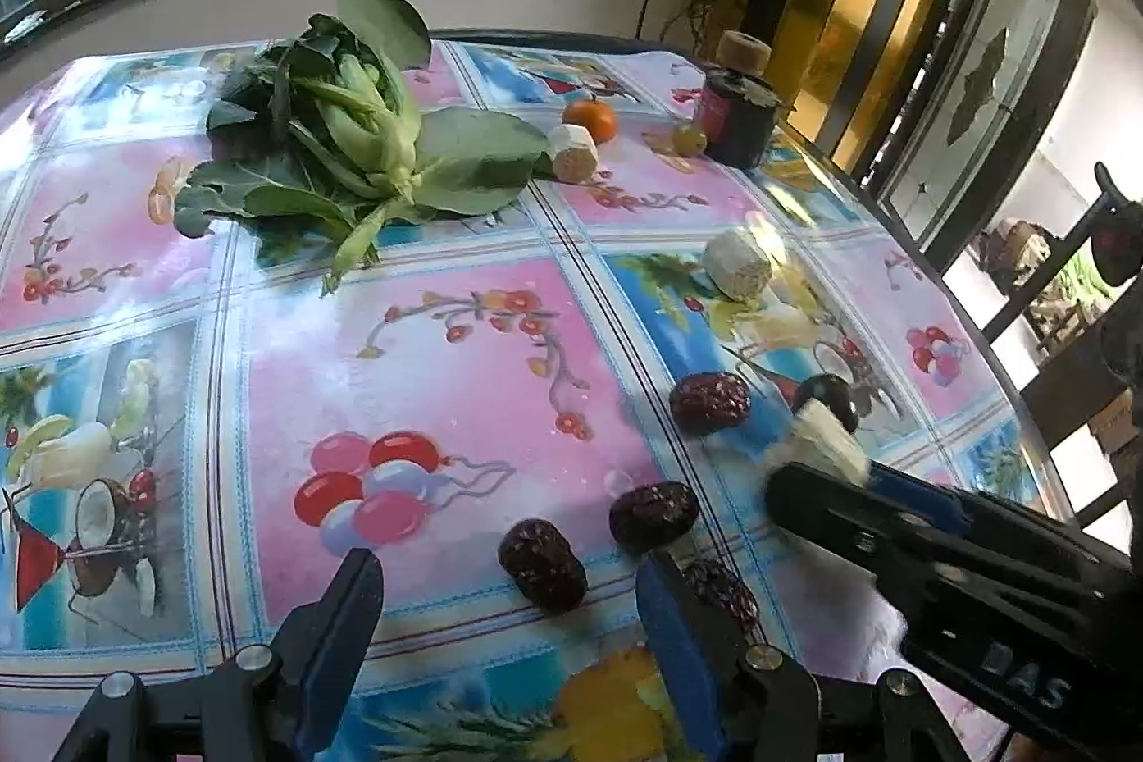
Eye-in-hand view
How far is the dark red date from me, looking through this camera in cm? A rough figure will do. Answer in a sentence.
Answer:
It's roughly 12 centimetres from the lens.
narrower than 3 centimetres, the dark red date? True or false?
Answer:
true
